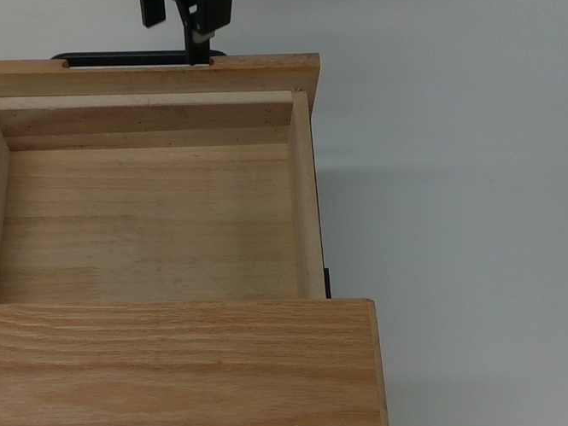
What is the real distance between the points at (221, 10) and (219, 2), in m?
0.014
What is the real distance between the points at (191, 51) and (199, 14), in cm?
5.3
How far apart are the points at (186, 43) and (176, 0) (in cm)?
4.3
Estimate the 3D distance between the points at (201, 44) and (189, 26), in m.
0.023
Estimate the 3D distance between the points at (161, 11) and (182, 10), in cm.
8.1
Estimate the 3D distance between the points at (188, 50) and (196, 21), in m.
0.042
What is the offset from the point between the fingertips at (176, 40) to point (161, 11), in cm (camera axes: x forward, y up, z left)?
1.1, 2.9, 1.4
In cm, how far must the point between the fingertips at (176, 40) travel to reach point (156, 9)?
3.5
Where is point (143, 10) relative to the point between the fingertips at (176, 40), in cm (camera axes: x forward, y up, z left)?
-0.1, 2.6, 2.9
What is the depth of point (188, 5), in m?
0.608
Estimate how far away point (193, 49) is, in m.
0.644
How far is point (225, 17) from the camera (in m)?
0.606
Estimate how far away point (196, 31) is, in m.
0.624
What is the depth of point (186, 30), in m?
0.627
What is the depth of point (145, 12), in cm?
67.6
